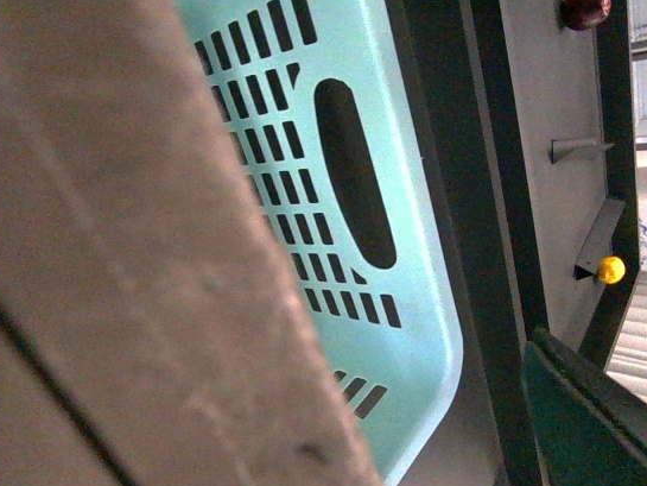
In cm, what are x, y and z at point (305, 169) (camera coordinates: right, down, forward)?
(-1.1, -4.8, 31.3)

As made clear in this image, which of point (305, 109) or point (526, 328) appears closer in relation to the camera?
point (305, 109)

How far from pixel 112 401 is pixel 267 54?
10.12 inches

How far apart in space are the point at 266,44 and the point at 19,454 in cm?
26.6

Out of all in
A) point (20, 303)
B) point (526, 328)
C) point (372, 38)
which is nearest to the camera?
point (20, 303)

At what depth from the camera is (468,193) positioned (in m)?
0.607

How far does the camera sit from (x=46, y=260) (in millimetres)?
74

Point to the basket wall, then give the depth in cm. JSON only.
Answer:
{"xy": [322, 190], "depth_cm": 31.5}

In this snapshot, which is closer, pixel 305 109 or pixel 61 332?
pixel 61 332

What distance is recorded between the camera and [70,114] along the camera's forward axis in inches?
2.94

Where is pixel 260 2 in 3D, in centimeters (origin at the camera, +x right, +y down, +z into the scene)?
(-3.7, -14.2, 28.0)

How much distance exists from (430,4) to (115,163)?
534 mm

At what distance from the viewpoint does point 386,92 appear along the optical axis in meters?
0.241

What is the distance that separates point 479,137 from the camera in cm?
56.2

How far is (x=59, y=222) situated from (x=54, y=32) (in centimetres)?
2.9

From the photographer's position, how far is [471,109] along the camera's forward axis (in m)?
0.551

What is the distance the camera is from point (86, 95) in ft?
0.249

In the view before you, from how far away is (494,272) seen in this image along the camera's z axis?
643 millimetres
